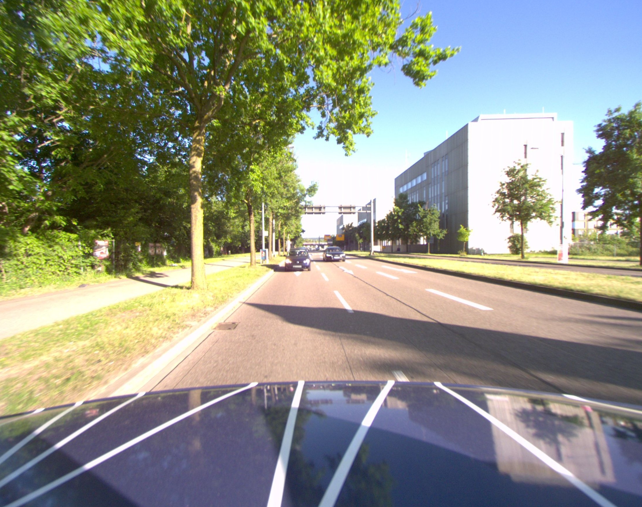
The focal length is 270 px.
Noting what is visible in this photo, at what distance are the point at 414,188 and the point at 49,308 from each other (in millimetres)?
75478

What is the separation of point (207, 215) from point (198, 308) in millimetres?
21926

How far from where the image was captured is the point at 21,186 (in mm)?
7337

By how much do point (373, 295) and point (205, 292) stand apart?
5.45 metres

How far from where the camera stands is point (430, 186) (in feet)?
209

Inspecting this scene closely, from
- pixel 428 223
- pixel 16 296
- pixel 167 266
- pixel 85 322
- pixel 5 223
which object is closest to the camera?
pixel 85 322

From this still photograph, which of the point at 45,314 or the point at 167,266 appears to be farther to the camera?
the point at 167,266

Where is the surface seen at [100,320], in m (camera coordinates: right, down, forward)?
(-4.90, 1.48, 5.56)

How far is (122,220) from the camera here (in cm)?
1261

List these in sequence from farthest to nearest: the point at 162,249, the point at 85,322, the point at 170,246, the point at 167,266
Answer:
the point at 170,246, the point at 162,249, the point at 167,266, the point at 85,322

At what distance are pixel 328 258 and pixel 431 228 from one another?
94.0 feet

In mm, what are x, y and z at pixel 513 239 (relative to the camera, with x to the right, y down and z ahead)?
(30591, -2296, 44929)

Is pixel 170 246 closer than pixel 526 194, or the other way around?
pixel 170 246

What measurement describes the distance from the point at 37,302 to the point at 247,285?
239 inches

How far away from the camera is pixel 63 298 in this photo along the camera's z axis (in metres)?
7.51

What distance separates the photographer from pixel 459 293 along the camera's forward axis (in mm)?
9120

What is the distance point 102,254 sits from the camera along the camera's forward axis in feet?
36.7

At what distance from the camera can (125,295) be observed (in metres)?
8.30

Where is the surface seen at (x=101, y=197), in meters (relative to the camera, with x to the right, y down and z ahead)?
(-10.28, -2.60, 11.61)

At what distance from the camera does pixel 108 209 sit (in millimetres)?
14703

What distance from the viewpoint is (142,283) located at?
1090cm

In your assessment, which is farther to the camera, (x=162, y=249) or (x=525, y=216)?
(x=525, y=216)

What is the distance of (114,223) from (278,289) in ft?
31.9
